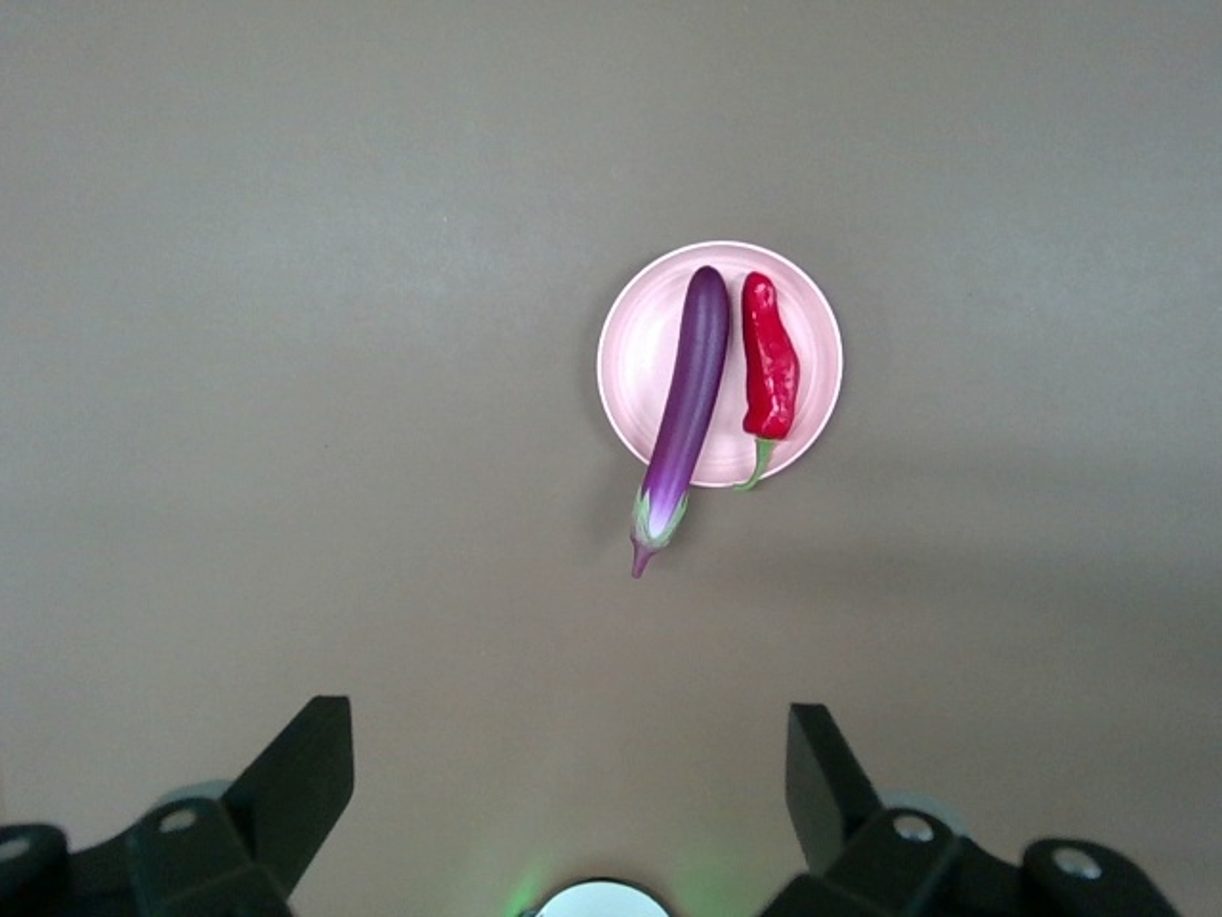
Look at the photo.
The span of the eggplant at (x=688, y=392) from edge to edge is 4 centimetres.
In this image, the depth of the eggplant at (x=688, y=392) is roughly 57 centimetres.
